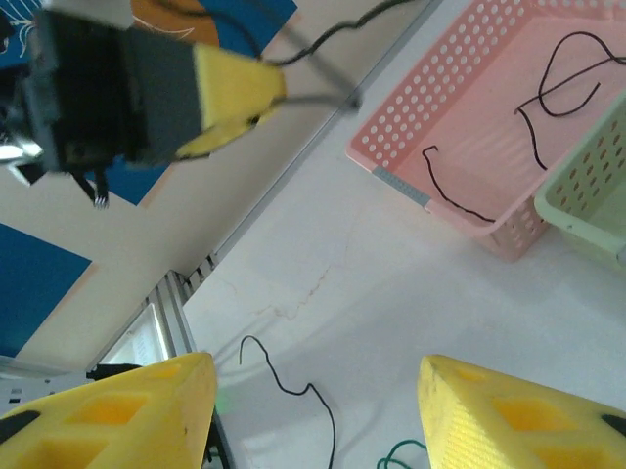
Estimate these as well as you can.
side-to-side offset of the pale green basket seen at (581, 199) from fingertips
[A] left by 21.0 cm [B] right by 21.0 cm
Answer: [B]
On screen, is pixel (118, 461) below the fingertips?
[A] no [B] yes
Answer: [B]
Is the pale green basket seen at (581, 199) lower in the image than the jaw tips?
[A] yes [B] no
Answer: [B]
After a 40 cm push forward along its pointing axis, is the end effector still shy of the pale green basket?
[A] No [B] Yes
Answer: [A]
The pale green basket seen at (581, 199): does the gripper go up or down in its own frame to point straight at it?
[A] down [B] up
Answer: [A]
